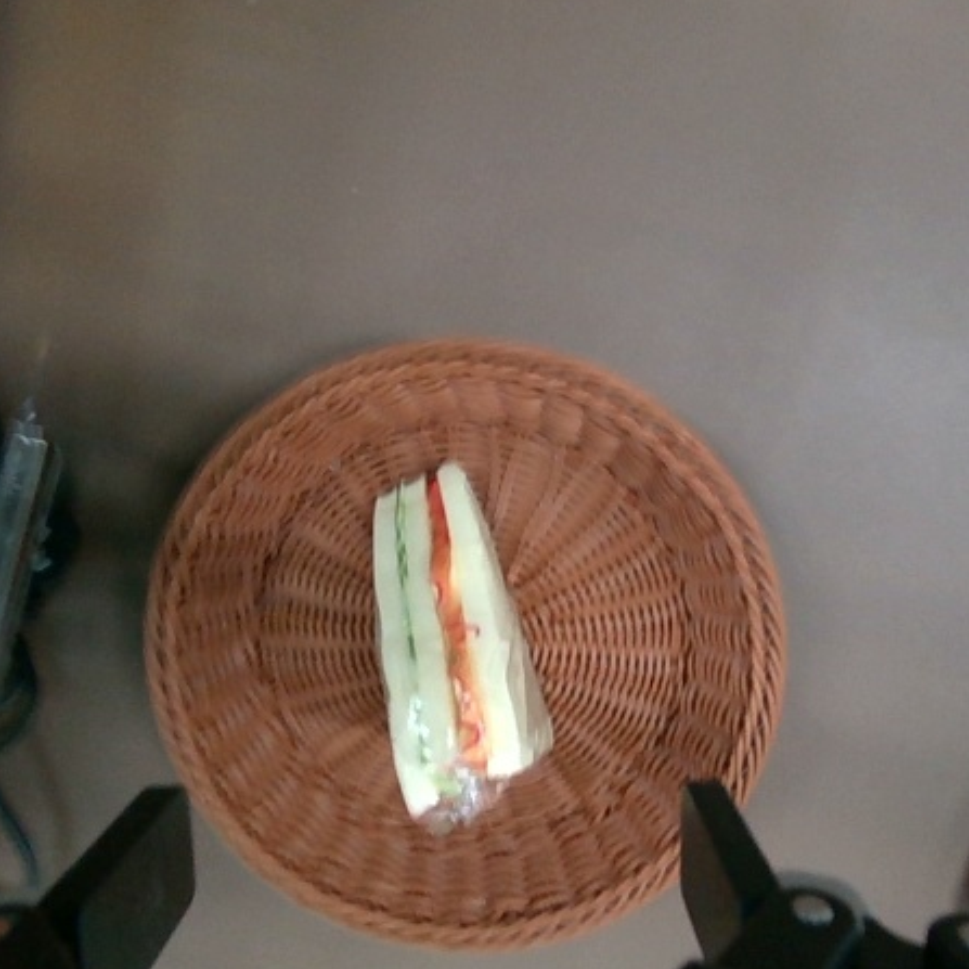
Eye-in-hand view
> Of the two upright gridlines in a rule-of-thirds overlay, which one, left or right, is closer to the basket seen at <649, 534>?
right
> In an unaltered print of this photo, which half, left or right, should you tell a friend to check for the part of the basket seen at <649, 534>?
right
